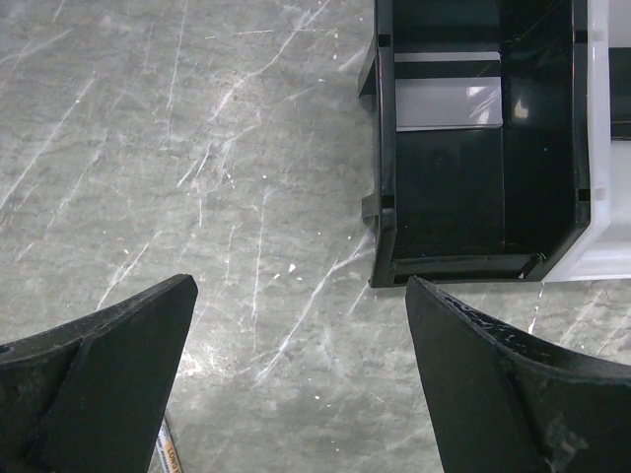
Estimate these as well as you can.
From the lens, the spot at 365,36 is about 11.4 in away.
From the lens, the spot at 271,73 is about 11.4 in away.
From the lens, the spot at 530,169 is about 10.3 in away.
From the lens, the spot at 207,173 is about 11.5 in away.
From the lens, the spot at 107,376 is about 3.6 in away.
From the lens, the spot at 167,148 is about 11.5 in away.
